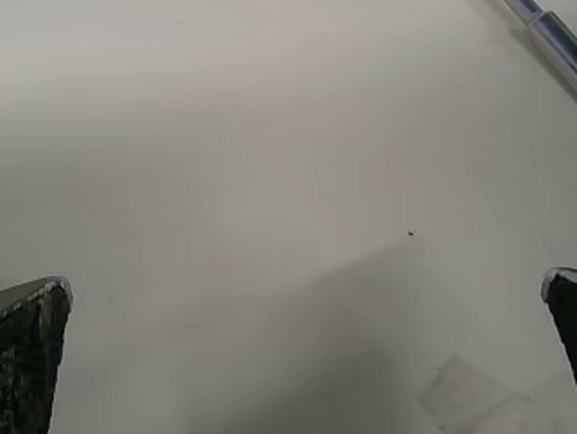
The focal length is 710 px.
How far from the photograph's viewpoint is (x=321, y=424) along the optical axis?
12.0cm

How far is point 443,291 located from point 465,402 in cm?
2.2

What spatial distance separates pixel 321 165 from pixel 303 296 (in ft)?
0.11

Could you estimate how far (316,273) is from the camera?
136 millimetres

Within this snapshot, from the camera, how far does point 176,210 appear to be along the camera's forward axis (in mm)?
137

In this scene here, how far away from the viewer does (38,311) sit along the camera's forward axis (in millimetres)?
88

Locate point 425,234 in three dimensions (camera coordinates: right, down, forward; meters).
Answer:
(0.029, 0.004, 0.147)

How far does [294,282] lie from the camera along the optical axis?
0.438ft

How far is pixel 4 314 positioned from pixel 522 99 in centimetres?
14.3

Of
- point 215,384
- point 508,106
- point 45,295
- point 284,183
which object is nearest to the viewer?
point 45,295

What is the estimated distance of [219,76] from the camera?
0.527 ft

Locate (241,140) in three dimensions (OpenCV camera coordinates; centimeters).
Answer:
(-1.0, -1.6, 15.1)

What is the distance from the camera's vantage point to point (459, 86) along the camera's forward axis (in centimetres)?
17.7

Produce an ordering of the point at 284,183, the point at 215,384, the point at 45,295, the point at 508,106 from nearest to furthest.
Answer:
the point at 45,295, the point at 215,384, the point at 284,183, the point at 508,106

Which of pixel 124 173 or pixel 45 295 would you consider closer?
pixel 45 295

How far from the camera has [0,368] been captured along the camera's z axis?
0.244 ft

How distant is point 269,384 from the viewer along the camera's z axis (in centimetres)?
12.1

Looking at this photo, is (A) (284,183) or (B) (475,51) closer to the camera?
(A) (284,183)

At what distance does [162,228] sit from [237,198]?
17mm

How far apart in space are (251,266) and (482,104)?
7.8cm

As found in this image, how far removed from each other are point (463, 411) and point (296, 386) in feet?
0.10

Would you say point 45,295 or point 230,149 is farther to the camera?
point 230,149

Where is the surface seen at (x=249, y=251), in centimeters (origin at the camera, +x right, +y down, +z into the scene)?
(-0.7, 0.7, 13.5)
